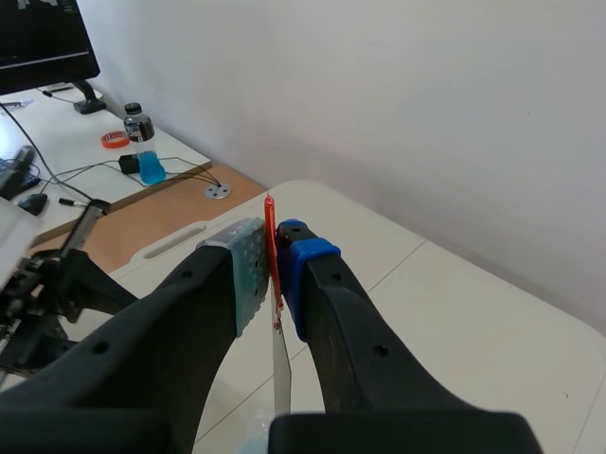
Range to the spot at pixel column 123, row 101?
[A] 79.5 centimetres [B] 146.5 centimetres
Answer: B
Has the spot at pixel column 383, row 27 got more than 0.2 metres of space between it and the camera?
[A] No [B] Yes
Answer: B
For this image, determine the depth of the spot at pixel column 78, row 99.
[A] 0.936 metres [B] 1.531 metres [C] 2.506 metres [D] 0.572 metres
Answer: B
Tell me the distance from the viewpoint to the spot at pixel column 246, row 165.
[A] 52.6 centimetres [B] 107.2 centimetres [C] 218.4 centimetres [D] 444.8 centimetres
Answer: B
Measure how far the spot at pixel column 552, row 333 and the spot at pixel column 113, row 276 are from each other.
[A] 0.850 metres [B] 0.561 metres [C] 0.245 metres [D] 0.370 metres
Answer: B
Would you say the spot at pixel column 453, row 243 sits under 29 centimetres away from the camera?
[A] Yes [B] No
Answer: B
